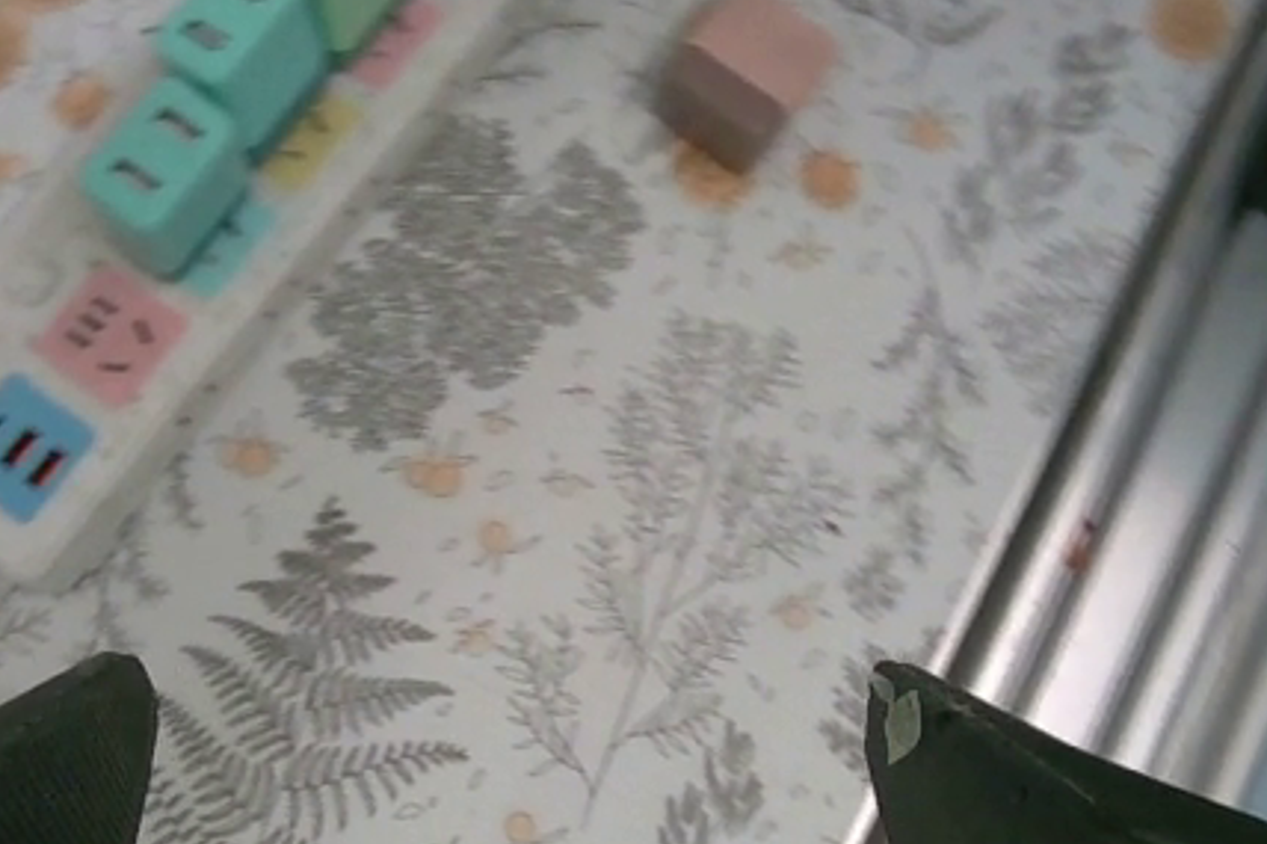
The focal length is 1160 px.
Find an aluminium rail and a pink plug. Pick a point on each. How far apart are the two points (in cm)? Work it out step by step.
Aluminium rail: at (1218, 504), depth: about 37.1 cm
Pink plug: at (744, 75), depth: about 36.2 cm
Offset in the image plane: about 20.5 cm
Depth offset = 37.1 - 36.2 = 0.9 cm
Total distance = sqrt(offset in the image plane^2 + depth offset^2) = sqrt(20.5^2 + 0.9^2) = 20.5 cm
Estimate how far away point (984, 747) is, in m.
0.110
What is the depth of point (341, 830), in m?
0.348
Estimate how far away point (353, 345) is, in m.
0.374
